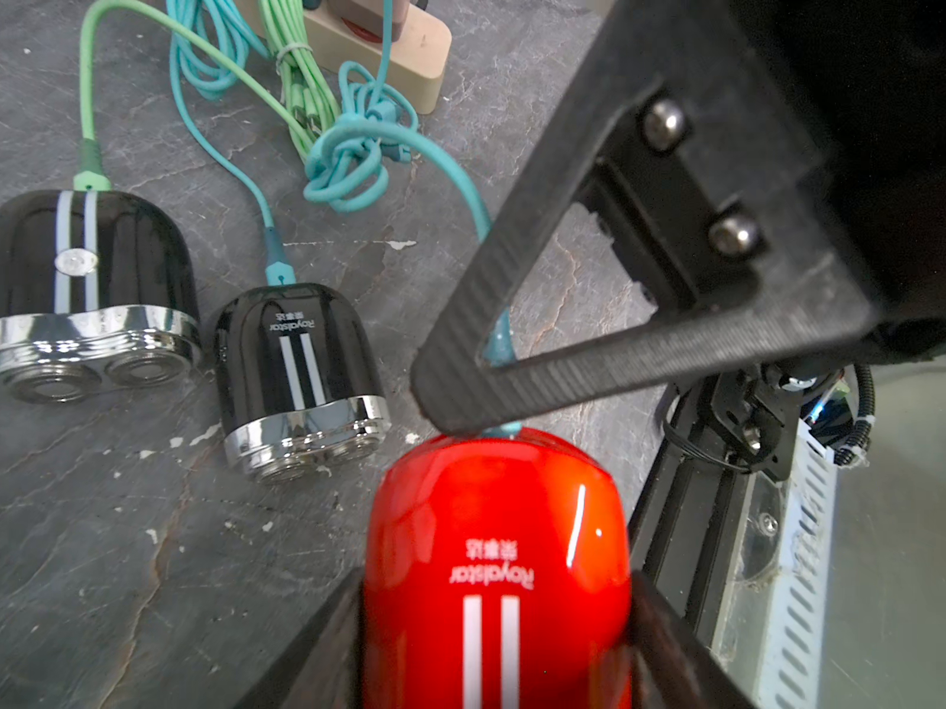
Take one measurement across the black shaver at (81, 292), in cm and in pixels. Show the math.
True size ≈ 6.8 cm
Endpoints: (74, 191), (89, 393)
Size in pixels = sqrt((89 - 74)^2 + (393 - 191)^2) = 203 px
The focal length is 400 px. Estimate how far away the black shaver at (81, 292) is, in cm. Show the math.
Distance from the camera = focal length * true size / size in pixels = 400 * 6.8 / 203 = 13.4 cm
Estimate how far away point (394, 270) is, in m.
0.215
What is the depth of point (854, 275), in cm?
6.2
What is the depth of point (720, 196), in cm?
6.5
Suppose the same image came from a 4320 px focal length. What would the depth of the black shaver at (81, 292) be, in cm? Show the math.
Distance from the camera = focal length * true size / size in pixels = 4320 * 6.8 / 203 = 144.7 cm
